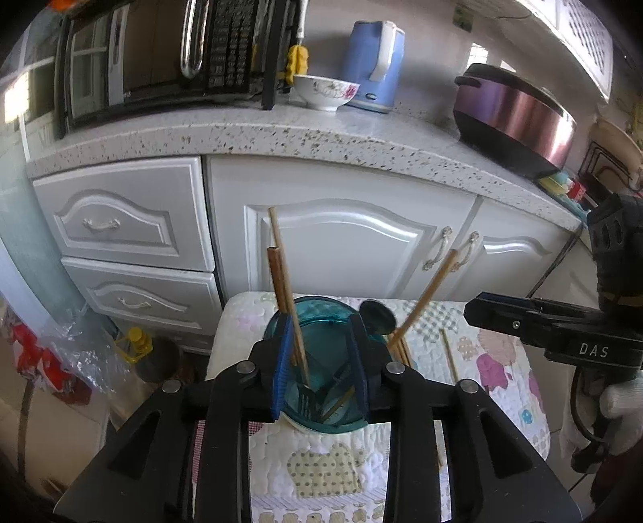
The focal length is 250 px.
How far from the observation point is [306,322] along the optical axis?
236 mm

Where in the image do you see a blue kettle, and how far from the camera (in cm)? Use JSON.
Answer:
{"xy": [378, 64], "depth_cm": 38.2}

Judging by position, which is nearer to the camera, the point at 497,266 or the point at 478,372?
the point at 478,372

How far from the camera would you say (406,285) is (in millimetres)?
500

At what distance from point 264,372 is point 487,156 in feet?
2.014

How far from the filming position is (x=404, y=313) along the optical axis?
403 millimetres

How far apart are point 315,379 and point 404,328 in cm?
9.8

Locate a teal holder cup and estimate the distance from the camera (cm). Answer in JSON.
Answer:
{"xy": [322, 342], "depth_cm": 24.3}

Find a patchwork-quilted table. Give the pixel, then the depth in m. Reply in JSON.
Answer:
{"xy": [490, 370], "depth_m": 0.331}

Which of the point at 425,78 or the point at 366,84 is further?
the point at 425,78

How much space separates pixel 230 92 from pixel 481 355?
614mm

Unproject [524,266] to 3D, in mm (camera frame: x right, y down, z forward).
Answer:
(537, 9, 480)

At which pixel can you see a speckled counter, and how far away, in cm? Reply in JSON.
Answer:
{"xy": [281, 133], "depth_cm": 26.5}

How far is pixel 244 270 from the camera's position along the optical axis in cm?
45.1

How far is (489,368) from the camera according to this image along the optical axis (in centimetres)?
33.5

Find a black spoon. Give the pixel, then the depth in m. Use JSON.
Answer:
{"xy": [378, 316], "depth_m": 0.213}

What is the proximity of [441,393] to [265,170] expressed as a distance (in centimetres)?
32.0

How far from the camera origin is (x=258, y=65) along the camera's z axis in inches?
11.10

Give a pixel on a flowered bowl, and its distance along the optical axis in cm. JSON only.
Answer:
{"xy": [326, 91], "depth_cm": 33.9}

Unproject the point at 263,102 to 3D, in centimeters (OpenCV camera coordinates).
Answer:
(-8.6, -25.0, 32.2)

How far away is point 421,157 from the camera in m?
0.288

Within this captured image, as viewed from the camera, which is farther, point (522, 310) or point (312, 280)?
point (312, 280)

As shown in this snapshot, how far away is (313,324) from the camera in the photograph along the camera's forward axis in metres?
0.240
